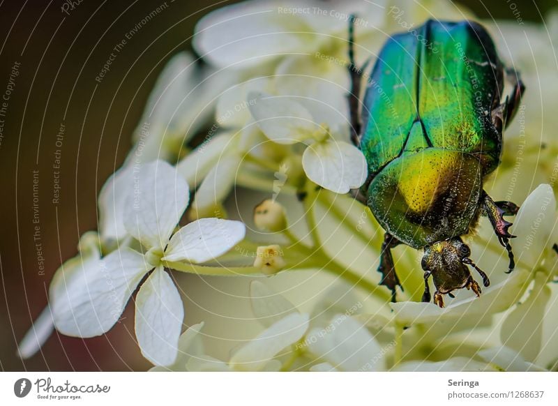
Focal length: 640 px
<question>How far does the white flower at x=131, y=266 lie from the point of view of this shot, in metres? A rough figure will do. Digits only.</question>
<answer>0.05</answer>
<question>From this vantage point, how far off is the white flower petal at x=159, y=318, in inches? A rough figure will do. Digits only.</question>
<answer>2</answer>
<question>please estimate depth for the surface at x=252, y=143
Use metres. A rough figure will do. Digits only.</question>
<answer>0.05</answer>
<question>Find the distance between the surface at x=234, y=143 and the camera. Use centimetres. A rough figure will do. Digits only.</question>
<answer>5</answer>
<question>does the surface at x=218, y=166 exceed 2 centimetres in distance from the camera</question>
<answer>yes</answer>
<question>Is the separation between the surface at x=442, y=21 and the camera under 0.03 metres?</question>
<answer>no</answer>
